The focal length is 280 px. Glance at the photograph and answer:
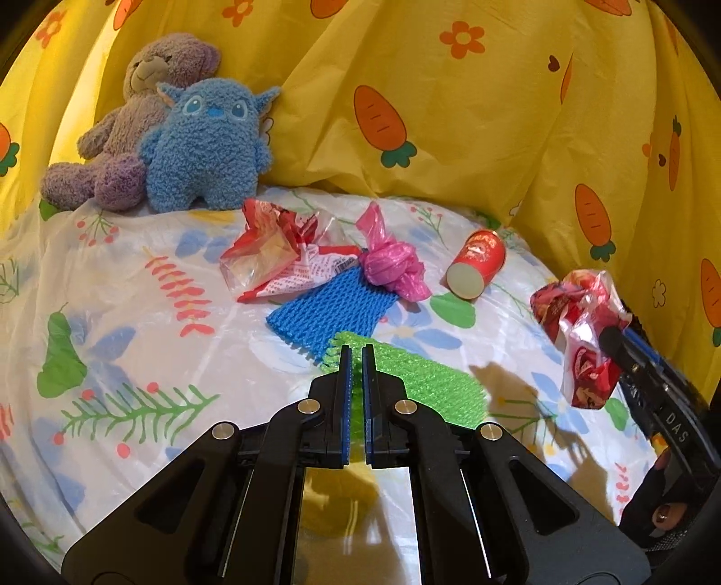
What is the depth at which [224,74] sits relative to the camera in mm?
345

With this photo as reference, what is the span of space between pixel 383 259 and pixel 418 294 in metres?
0.050

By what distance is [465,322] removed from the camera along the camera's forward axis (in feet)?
0.958

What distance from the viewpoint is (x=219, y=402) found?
0.151 meters

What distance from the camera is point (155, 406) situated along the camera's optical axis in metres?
0.129

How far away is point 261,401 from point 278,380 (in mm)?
21

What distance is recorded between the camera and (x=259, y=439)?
0.207ft

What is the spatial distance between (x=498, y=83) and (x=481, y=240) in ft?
0.929

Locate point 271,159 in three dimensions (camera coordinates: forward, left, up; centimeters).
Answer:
(36.3, 12.7, 19.0)

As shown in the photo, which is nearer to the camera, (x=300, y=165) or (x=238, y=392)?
(x=238, y=392)

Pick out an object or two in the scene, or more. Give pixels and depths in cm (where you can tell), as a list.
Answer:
- red-and-white wrapper [270,256]: 23.7 cm
- floral sheet [135,342]: 15.7 cm
- green foam net [419,387]
- pink knotted bag [392,265]: 26.0 cm
- red paper cup [477,265]: 30.2 cm
- blue foam net [329,310]

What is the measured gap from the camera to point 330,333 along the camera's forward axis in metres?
0.217

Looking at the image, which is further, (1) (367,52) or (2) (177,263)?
(1) (367,52)

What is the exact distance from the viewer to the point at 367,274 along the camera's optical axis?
272 mm

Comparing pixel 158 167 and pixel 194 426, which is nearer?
pixel 194 426

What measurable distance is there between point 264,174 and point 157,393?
14.16 inches

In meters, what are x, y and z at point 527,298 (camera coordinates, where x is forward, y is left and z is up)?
(0.372, -0.268, -0.018)

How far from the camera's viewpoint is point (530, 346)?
28.9 centimetres
